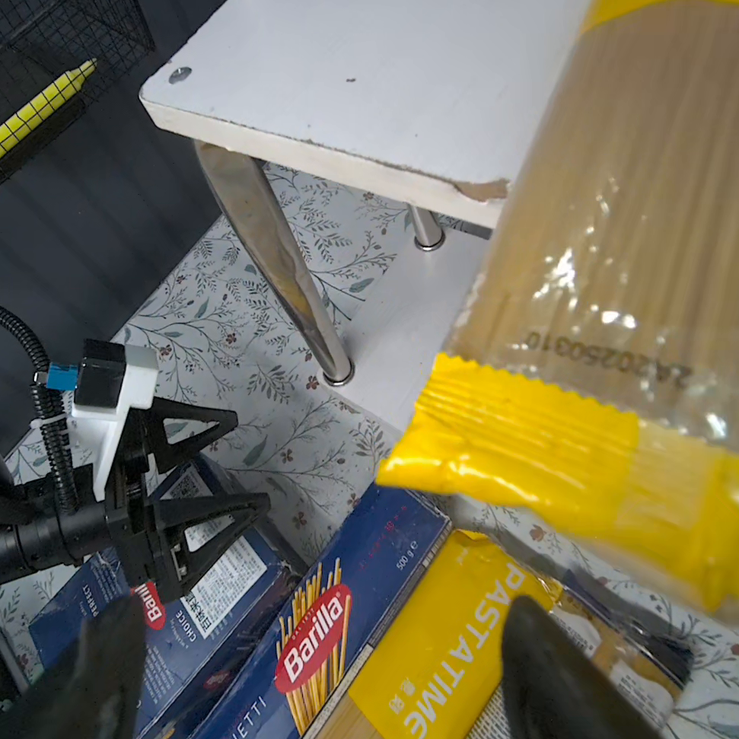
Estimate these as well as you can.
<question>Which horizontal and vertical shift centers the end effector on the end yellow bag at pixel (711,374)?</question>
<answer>0.064 m right; 0.045 m up</answer>
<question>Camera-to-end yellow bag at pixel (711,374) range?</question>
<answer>0.082 m</answer>
